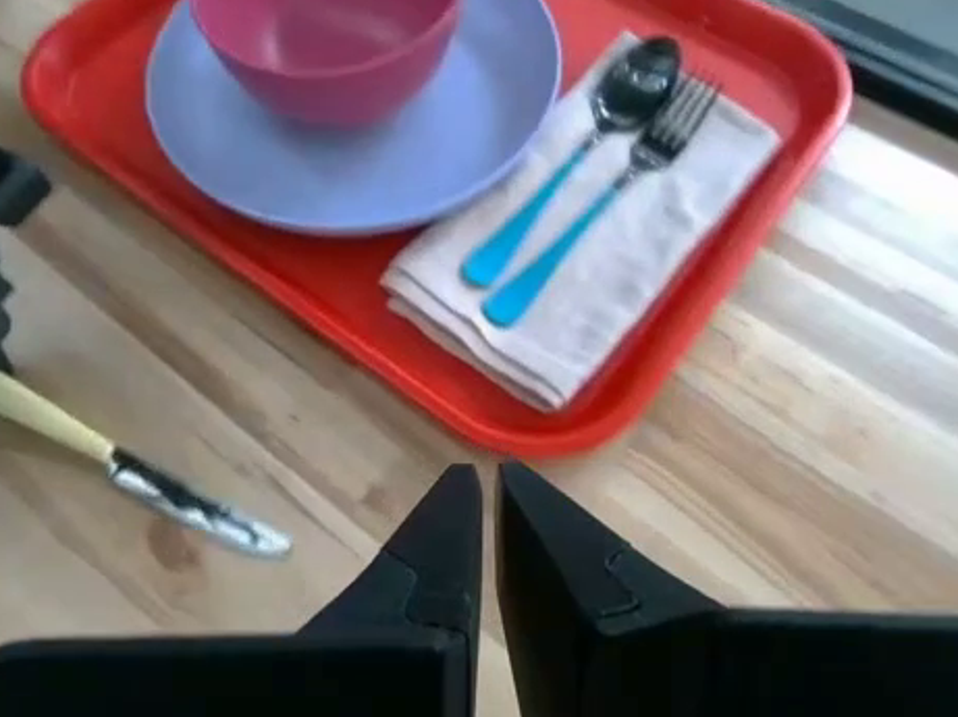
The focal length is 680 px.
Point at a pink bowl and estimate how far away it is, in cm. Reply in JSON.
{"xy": [337, 48], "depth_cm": 42.0}
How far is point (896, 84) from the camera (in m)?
0.412
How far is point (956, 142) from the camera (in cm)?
41.1
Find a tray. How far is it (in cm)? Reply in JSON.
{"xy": [776, 63], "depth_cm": 43.5}
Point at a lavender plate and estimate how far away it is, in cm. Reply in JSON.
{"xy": [333, 183], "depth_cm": 40.3}
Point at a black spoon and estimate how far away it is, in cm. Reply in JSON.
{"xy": [634, 90], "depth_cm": 40.3}
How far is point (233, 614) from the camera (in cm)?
31.4
